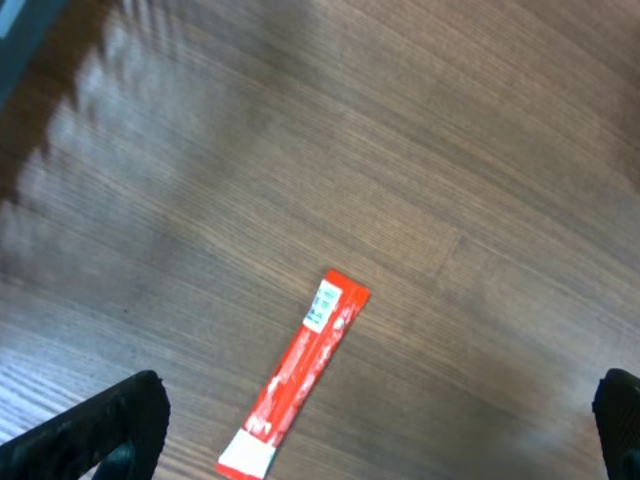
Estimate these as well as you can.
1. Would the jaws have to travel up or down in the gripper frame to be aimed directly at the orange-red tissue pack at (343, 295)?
Down
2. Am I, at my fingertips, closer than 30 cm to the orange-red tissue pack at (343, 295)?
Yes
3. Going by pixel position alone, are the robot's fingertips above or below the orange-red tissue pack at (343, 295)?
Below
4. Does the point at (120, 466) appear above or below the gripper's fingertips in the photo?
Below
